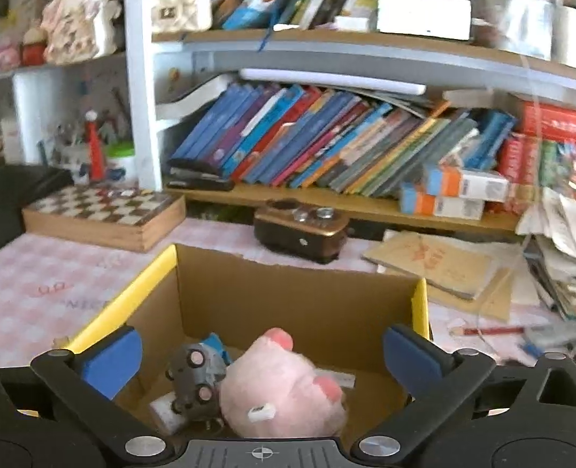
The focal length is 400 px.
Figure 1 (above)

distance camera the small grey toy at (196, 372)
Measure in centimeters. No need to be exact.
28 cm
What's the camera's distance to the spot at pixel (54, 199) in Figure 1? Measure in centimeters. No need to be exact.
67 cm
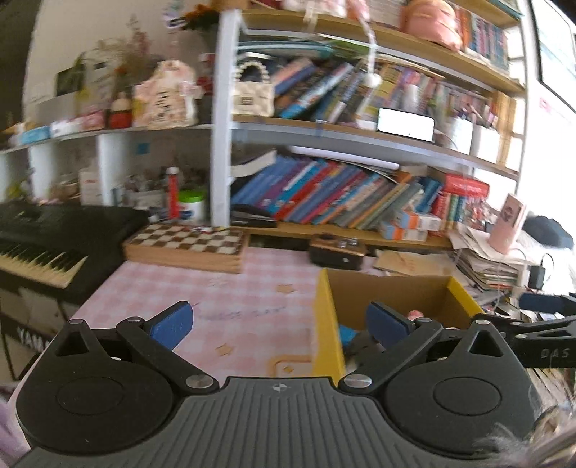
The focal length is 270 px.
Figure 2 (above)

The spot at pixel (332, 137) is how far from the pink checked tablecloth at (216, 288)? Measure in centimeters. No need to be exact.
52 cm
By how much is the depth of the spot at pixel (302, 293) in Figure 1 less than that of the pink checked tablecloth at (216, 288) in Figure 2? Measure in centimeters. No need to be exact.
16 cm
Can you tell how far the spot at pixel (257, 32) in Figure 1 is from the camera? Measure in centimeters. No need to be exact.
58 cm
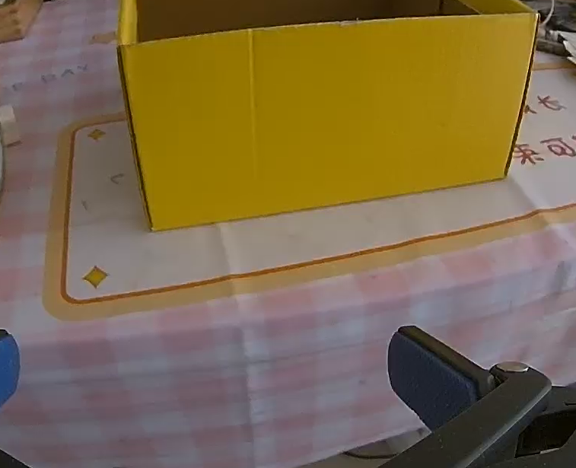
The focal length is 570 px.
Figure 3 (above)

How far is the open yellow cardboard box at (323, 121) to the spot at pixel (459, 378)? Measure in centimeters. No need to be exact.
22 cm
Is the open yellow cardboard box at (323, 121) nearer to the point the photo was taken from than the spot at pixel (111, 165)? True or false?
True
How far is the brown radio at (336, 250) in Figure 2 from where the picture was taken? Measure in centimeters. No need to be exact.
61 cm
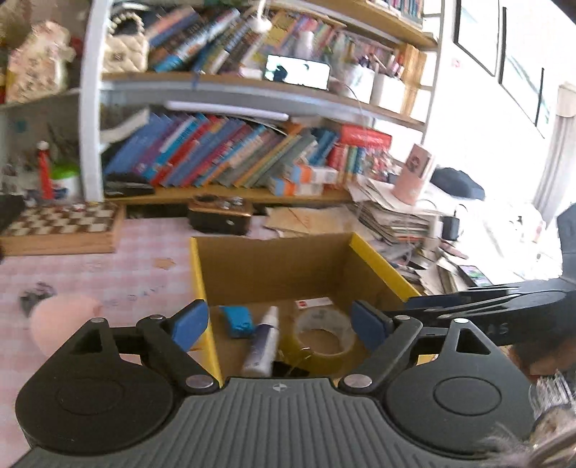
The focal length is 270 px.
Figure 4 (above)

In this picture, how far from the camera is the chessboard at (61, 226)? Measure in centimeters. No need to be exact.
40 cm
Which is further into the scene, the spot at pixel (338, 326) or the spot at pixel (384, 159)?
The spot at pixel (384, 159)
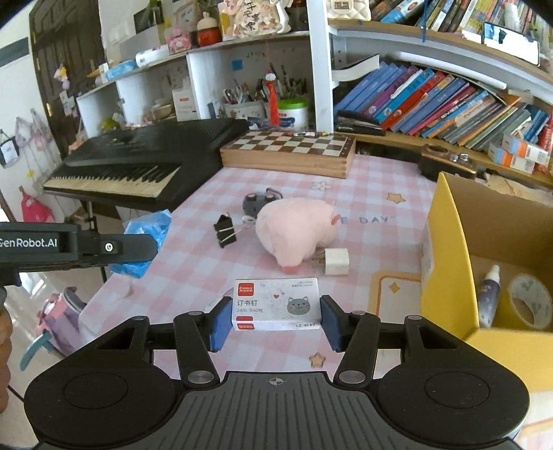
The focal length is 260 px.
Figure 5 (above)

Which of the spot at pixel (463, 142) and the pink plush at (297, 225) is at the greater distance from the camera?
The spot at pixel (463, 142)
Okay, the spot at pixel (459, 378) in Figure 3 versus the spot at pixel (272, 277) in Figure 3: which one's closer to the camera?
The spot at pixel (459, 378) in Figure 3
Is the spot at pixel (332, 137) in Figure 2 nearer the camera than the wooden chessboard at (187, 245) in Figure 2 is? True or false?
False
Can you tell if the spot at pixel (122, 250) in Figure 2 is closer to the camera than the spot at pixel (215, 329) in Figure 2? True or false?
False
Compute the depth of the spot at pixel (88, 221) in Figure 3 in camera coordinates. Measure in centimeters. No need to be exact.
34 cm
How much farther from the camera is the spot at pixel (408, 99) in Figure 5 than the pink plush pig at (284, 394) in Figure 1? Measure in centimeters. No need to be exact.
29 cm
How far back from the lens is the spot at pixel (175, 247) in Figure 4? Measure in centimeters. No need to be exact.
50 cm
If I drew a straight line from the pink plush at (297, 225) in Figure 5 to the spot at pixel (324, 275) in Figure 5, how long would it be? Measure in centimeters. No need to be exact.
7 cm
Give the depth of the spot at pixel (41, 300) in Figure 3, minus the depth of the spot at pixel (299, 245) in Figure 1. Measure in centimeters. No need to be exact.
-30 cm
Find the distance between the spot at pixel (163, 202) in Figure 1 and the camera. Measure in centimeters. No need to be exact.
66 cm
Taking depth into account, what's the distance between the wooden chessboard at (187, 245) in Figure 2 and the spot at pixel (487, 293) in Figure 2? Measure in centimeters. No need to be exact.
75 cm
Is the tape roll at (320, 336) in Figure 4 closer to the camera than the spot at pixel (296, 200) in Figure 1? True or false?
True
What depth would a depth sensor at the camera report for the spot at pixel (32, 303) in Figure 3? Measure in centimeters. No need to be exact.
28 cm
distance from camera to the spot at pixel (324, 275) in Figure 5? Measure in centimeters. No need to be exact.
32 cm
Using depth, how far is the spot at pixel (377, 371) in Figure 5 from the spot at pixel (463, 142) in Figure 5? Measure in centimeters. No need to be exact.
63 cm
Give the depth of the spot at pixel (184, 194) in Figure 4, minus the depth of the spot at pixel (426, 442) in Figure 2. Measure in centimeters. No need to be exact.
59 cm
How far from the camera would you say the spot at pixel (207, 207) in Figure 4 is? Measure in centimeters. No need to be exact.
54 cm
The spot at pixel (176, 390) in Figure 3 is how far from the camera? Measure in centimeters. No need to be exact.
30 cm
